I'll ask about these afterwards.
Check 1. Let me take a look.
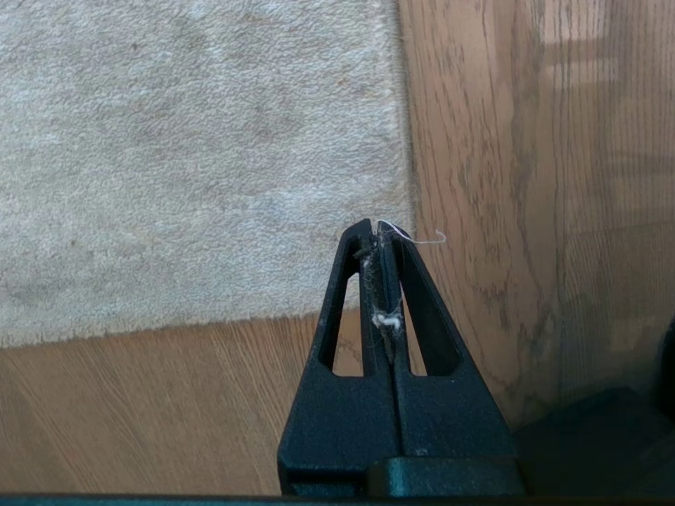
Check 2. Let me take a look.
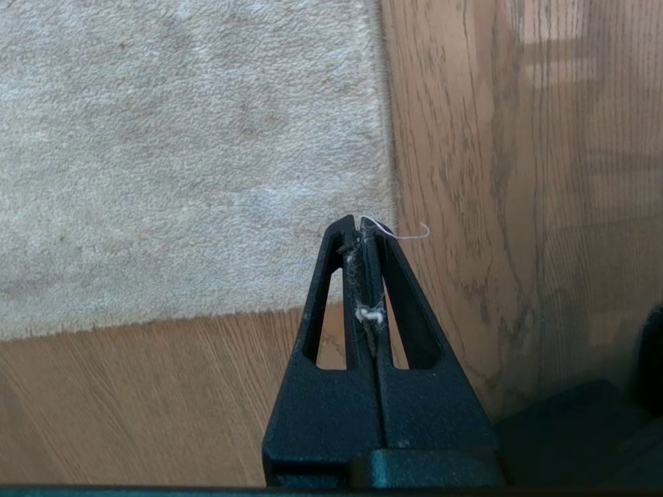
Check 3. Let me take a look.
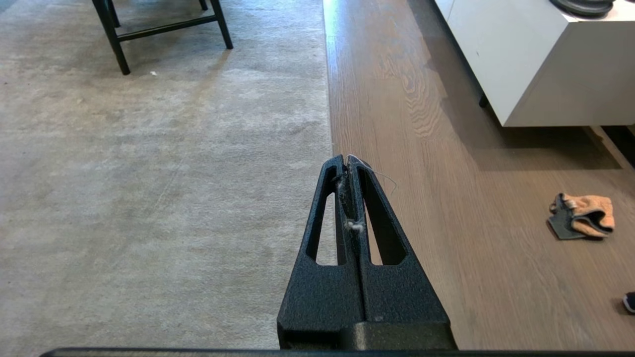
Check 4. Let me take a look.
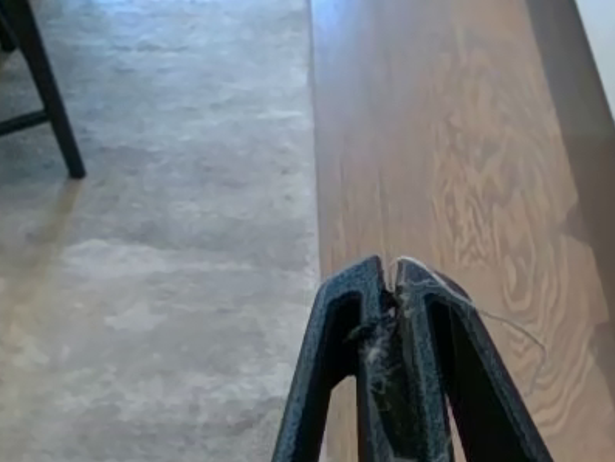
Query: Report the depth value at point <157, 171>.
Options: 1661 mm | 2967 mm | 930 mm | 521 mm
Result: 1661 mm
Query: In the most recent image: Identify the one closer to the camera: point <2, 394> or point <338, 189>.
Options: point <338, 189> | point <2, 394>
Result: point <2, 394>
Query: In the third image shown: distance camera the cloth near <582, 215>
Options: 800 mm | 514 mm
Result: 800 mm
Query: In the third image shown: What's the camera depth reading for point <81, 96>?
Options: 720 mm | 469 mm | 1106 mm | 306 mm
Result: 1106 mm
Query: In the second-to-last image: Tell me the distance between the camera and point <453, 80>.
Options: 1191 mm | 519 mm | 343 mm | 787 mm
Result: 1191 mm
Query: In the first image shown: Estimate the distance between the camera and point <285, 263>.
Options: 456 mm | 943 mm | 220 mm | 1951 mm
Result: 456 mm
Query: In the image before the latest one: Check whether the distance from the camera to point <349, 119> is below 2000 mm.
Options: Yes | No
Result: Yes
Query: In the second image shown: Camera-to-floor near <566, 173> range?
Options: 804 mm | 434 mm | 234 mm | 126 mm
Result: 434 mm
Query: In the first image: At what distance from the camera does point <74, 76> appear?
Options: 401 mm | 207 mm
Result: 401 mm
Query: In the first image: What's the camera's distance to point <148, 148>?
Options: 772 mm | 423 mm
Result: 423 mm
